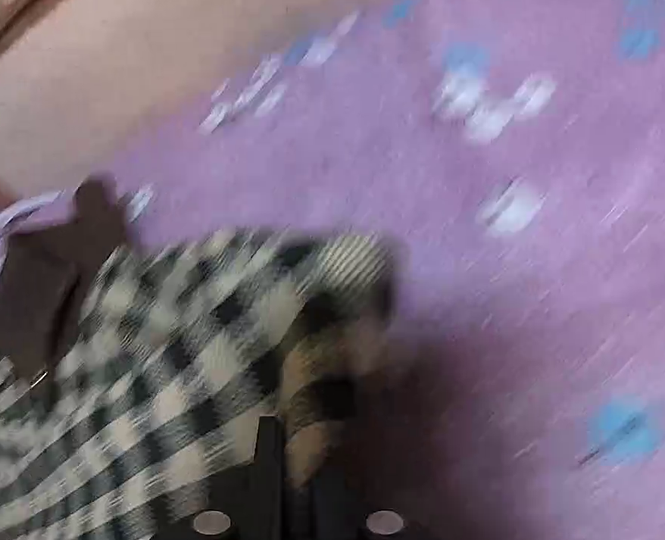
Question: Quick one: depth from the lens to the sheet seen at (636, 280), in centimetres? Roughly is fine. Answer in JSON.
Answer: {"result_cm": 15}

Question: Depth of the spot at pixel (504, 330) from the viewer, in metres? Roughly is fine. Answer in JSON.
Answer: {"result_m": 0.17}

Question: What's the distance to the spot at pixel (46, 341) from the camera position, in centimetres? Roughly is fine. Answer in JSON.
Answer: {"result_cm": 28}

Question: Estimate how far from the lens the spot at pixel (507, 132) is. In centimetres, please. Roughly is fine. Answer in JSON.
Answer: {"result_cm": 21}

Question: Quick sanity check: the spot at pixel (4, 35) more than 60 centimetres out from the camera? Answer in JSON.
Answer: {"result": false}

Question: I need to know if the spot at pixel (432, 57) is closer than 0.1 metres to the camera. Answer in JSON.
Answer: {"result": false}

